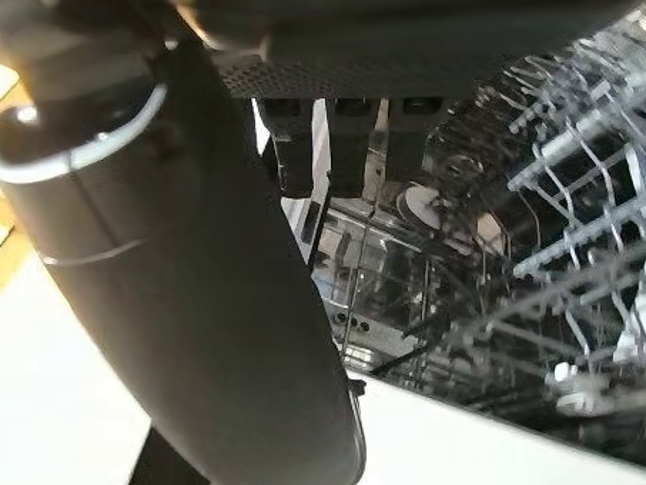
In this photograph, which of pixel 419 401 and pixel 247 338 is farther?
pixel 419 401

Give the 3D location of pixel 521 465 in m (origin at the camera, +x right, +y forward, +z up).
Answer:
(0.101, 0.216, -0.114)

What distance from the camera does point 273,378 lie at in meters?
0.07

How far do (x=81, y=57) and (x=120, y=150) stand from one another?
0.01m

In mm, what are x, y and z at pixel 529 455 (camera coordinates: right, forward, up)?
(108, 222, -112)

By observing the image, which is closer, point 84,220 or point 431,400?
point 84,220

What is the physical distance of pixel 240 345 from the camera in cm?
6.0

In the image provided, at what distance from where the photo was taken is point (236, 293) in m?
0.06

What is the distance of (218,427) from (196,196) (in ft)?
0.12

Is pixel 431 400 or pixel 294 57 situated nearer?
pixel 294 57

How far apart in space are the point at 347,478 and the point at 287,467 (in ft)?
0.06

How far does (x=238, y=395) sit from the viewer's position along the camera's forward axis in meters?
0.06

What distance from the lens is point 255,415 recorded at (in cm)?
6.6

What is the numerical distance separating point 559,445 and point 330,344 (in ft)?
0.75

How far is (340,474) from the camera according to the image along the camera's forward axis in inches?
3.26

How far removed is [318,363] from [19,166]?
0.05 meters

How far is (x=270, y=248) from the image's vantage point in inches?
2.40

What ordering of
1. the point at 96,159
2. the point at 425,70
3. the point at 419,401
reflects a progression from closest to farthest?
1. the point at 96,159
2. the point at 425,70
3. the point at 419,401

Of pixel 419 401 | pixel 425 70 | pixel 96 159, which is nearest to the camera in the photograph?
pixel 96 159

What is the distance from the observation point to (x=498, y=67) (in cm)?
6.7

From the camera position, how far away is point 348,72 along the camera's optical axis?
73 millimetres

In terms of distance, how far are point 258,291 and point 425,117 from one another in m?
0.09

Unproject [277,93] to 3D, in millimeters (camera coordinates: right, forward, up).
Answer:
(-9, 86, 29)
